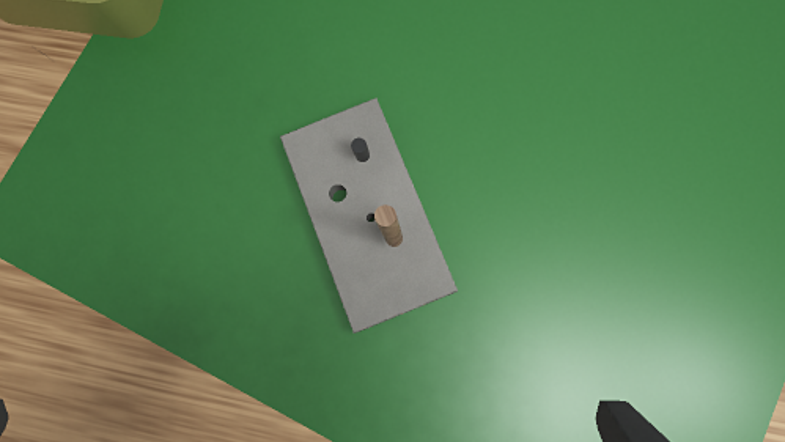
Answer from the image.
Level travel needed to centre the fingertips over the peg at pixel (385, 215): 5.3 centimeters
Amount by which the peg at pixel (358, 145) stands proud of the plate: 1.5 centimeters
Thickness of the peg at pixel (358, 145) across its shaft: 0.7 centimeters
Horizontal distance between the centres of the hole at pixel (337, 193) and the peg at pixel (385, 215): 3.4 centimeters
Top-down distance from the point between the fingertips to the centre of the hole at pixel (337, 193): 7.7 centimeters
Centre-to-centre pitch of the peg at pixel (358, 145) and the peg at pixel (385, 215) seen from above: 4.2 centimeters
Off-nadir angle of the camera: 11 degrees
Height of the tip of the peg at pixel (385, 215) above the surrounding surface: 5.4 centimeters
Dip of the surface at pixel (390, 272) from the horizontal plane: 0 degrees
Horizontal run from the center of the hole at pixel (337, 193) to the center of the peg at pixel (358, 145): 2.1 centimeters
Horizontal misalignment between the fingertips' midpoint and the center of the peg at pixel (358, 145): 9.3 centimeters
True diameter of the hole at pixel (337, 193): 0.8 centimeters
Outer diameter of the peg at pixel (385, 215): 0.8 centimeters
